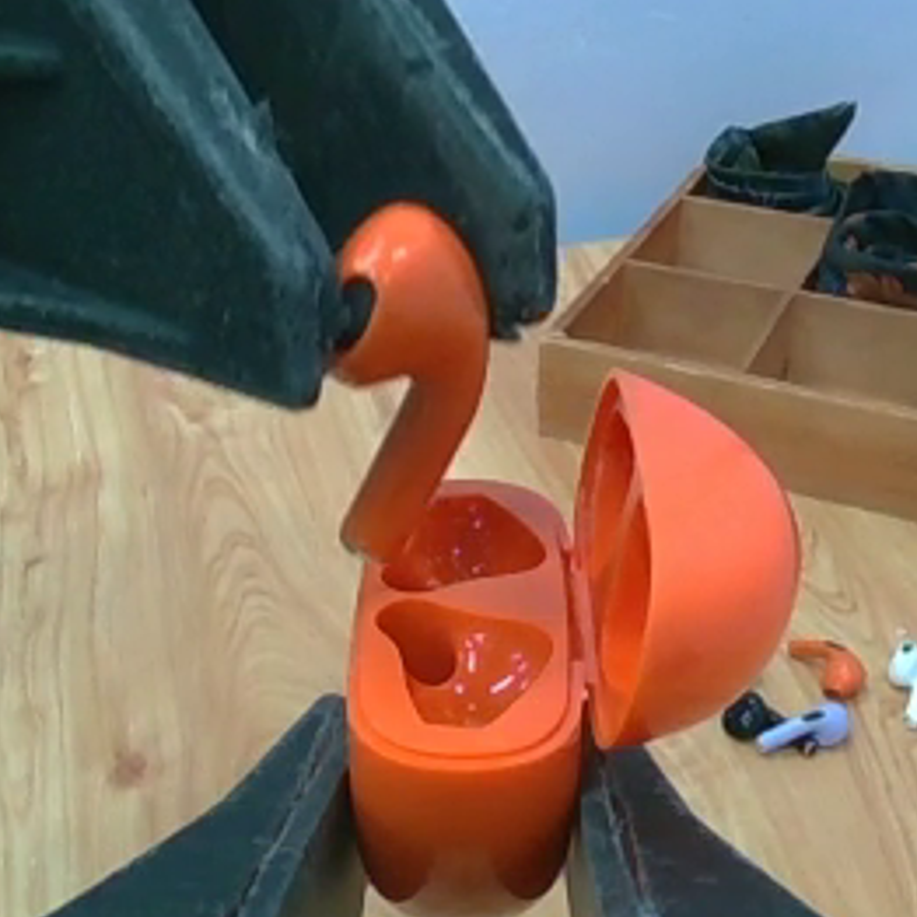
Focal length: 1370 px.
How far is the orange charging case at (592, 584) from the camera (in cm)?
11.9
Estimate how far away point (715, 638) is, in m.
0.109
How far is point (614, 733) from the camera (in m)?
0.111
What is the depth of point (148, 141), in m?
0.107
